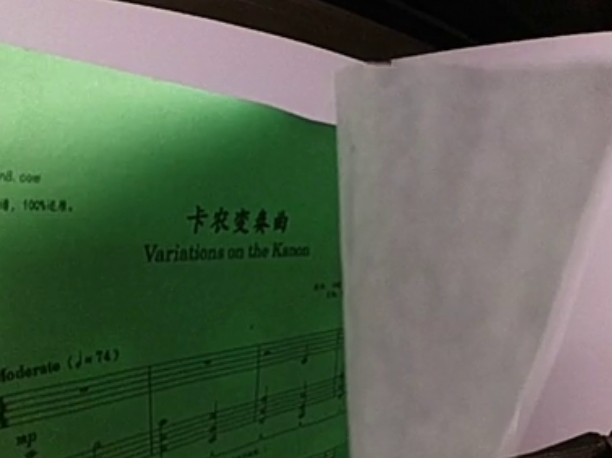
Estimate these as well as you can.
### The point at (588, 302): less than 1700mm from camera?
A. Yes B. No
A

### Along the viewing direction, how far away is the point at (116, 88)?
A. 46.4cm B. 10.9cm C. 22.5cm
B

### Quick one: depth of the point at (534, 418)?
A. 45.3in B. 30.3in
B

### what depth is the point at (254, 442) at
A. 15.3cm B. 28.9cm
A

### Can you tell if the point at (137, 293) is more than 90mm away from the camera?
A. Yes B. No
A

